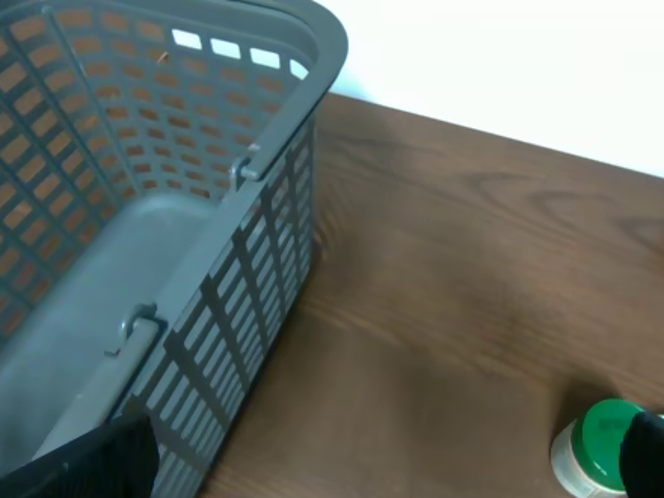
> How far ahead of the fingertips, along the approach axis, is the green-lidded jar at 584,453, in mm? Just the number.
202
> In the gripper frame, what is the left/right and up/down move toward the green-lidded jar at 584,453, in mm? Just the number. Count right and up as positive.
152, -221
